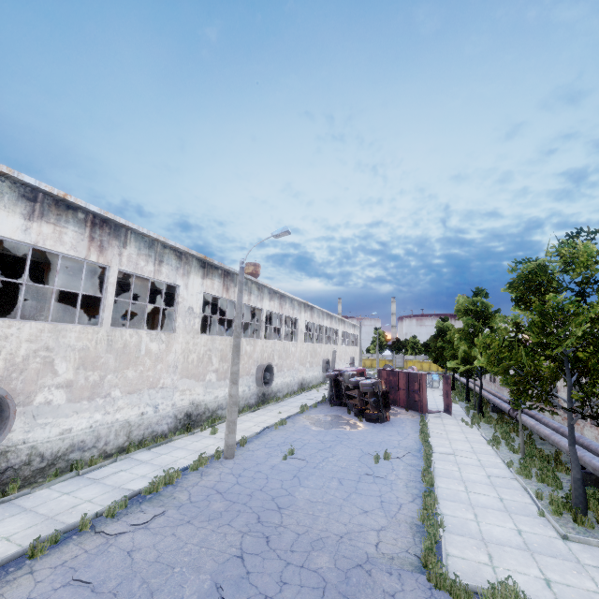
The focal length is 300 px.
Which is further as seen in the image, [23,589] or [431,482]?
[431,482]

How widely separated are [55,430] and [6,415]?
2.05 m

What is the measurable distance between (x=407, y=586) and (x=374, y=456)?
6.86 meters

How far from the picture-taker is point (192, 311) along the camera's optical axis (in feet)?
57.4

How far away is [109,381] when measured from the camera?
1268cm

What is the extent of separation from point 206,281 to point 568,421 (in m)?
17.9

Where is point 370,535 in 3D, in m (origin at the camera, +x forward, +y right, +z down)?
(7.95, 1.87, 6.27)

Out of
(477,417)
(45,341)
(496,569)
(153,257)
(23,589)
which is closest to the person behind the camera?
(23,589)

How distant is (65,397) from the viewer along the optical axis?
11.1m

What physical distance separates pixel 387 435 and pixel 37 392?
16.5 meters

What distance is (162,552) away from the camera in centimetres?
702

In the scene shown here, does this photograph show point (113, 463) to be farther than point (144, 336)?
No

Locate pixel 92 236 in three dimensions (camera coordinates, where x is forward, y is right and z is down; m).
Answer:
(12.17, -8.43, -2.57)

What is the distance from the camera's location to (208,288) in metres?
18.9

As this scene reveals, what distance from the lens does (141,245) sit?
47.1ft

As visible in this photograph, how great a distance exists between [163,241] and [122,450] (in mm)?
9818

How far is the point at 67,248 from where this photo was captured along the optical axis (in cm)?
1130

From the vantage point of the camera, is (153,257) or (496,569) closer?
(496,569)

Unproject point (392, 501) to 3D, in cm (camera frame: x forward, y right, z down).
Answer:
(981, 305, 661)

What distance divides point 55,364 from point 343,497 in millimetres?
11164

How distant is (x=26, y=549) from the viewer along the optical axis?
269 inches

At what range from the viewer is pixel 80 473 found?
1081cm

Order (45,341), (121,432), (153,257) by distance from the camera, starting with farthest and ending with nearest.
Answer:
(153,257) → (121,432) → (45,341)
